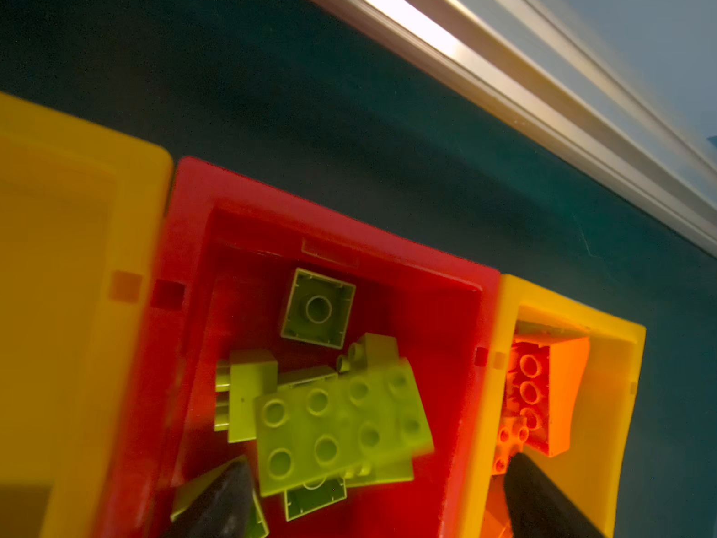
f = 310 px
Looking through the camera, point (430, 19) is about 14.2 centimeters away.
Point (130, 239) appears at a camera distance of 8.1 centimeters.
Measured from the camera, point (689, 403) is 34.3 centimeters away.
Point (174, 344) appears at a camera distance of 8.4 centimeters.
